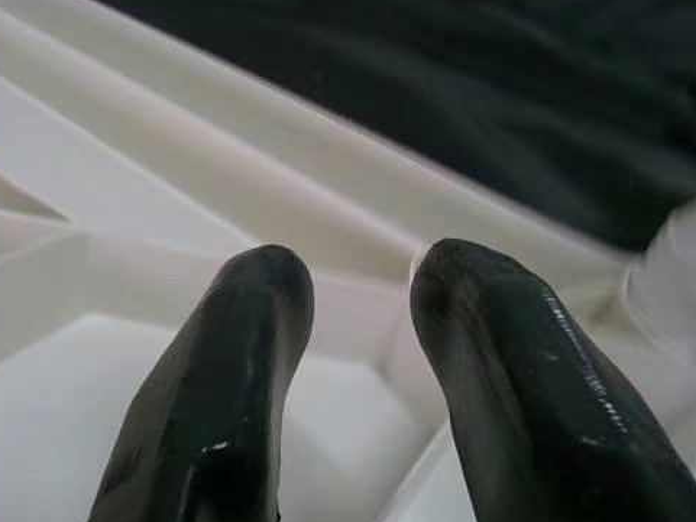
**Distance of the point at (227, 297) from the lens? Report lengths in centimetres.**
Roughly 7.5 centimetres.

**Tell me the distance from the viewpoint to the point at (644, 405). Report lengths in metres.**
Roughly 0.064 metres.

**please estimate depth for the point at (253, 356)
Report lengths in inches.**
Roughly 2.6 inches.

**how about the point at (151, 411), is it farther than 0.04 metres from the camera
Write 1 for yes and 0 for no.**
1

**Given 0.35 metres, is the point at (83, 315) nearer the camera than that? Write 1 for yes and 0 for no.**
1

